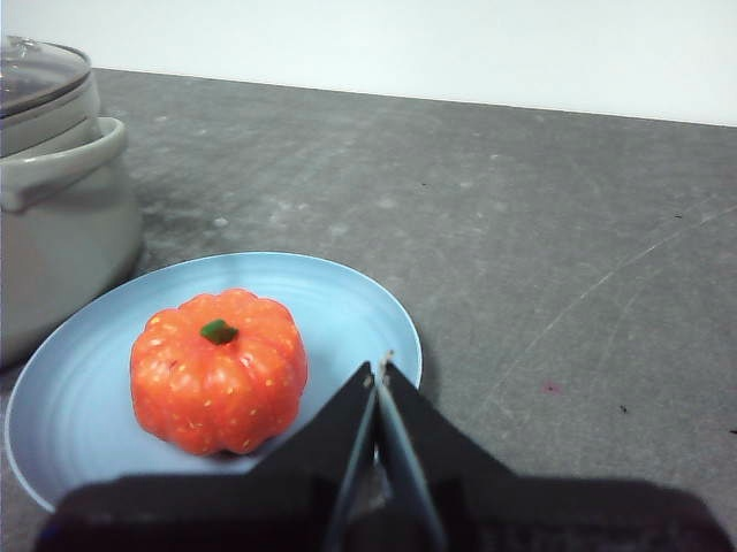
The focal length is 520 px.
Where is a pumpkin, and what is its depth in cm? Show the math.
Location: (219, 362)
Edge pixels: (130, 374), (306, 369)
Size in pixels = √((306 - 130)² + (374 - 369)²) = 176 px
Physical size ≈ 7.6 cm
Distance = focal length · physical size / size in pixels = 520 · 7.6 / 176 = 22.5 cm
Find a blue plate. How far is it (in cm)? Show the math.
Location: (73, 430)
Edge pixels: (8, 407), (413, 328)
Size in pixels = √((413 - 8)² + (407 - 328)²) = 413 px
Physical size ≈ 20.0 cm
Distance = focal length · physical size / size in pixels = 520 · 20.0 / 413 = 25.2 cm
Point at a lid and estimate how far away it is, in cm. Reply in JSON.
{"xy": [47, 62], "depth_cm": 33.3}
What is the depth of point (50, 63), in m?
0.331
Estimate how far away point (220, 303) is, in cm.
25.2
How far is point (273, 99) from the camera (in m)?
0.739
